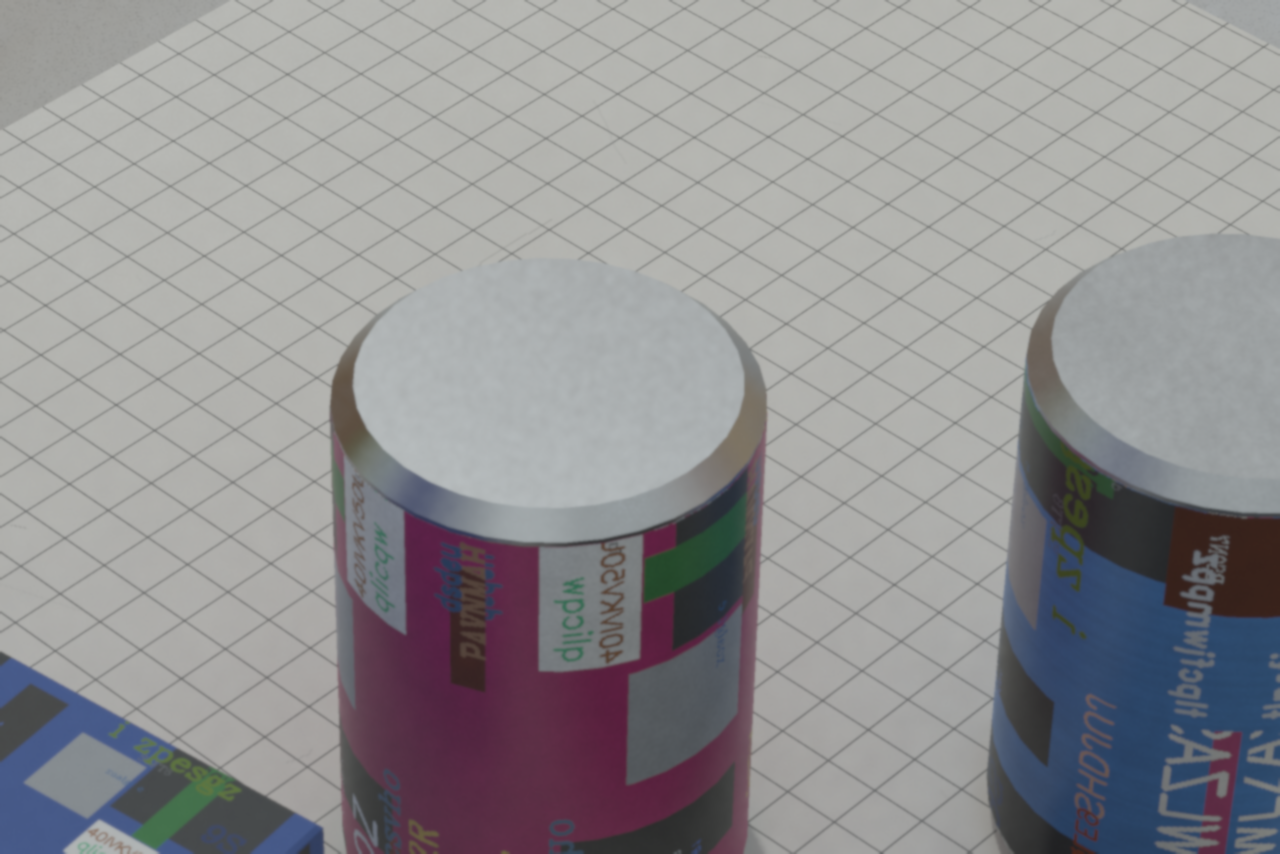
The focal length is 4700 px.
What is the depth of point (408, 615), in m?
0.788
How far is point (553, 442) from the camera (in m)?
0.780
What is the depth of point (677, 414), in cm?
78.6
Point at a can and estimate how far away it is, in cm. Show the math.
Location: (547, 567)
Edge pixels: (334, 555), (760, 555)
Span in the image = 760 - 334 = 426 px
True span ≈ 7.3 cm
Depth = focal length * true span / span in the image = 4700 * 7.3 / 426 = 80.5 cm
